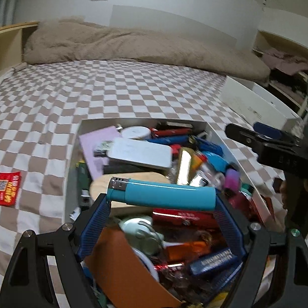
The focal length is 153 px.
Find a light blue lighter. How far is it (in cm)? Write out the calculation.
Position in the image: (161, 194)
Endpoints: (161, 208), (164, 183)
Size in pixels = √((164 - 161)² + (208 - 183)²) = 25 px
Physical size ≈ 1.8 cm
Depth = focal length · physical size / size in pixels = 153 · 1.8 / 25 = 11.0 cm
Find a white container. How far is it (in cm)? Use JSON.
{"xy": [213, 134], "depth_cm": 28.6}
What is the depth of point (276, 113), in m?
0.362
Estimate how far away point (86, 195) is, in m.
0.139
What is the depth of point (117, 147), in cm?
19.0
